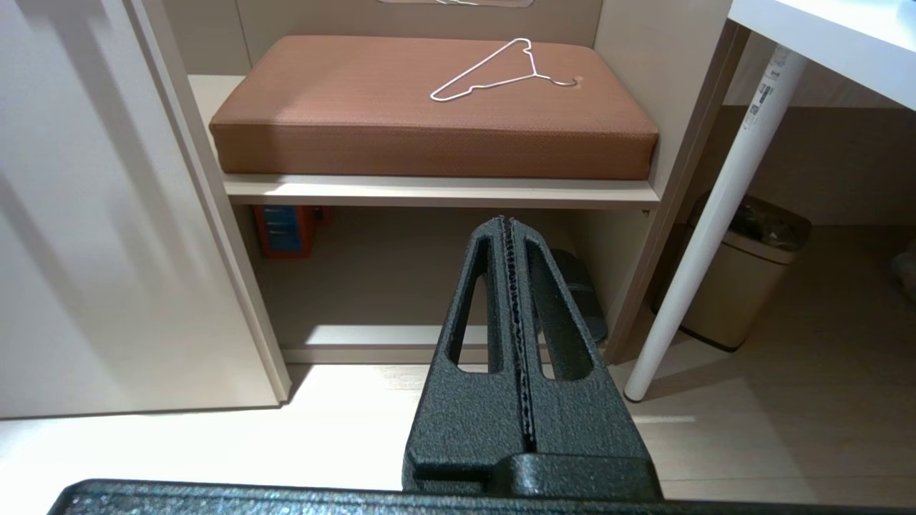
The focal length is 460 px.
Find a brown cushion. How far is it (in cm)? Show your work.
Location: (329, 111)
Edges: (224, 103), (641, 110)
Span in pixels = sqrt((641 - 224)^2 + (110 - 103)^2) = 417 px
Real span ≈ 66.2 cm
Distance = focal length * real span / span in pixels = 460 * 66.2 / 417 = 73.0 cm
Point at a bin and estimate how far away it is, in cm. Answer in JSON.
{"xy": [768, 233], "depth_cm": 84.7}
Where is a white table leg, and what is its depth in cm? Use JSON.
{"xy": [787, 63], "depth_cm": 49.9}
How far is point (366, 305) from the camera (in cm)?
101.0
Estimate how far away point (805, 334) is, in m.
1.042
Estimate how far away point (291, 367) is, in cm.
94.8
